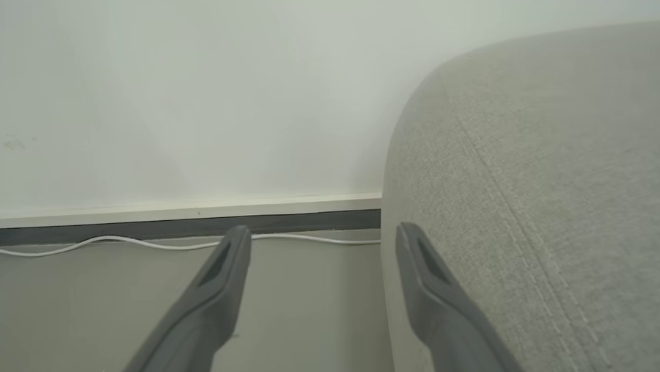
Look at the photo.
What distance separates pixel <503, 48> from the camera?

0.293 meters

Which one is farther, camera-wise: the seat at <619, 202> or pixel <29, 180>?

pixel <29, 180>

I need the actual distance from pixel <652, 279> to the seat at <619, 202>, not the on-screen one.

0.033 meters

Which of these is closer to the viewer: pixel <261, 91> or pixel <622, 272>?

pixel <622, 272>

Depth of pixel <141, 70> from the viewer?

0.469 meters

